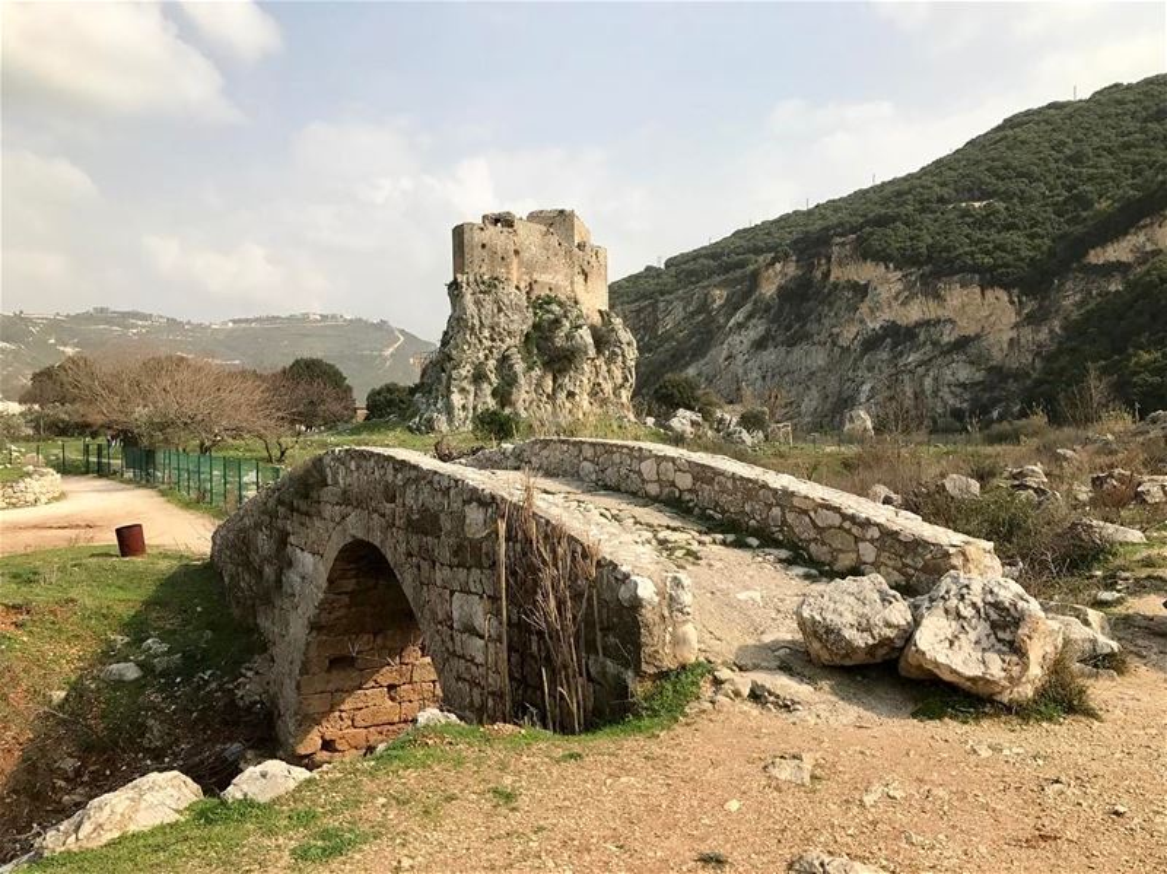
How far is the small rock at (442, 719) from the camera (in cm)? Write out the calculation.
Endpoints: (416, 725), (463, 722)
Actual span ≈ 32.2 cm
Span in pixels = √((463 − 416)² + (725 − 722)²) = 47 px
Focal length ≈ 810 px
Distance = focal length × actual span ÷ span in pixels = 810 × 32.2 ÷ 47 = 554.9 cm
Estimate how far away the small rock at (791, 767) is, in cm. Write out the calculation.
Endpoints: (763, 766), (813, 772)
Actual span ≈ 25.0 cm
Span in pixels = √((813 − 763)² + (772 − 766)²) = 50 px
Distance = focal length × actual span ÷ span in pixels = 810 × 25.0 ÷ 50 = 405.0 cm
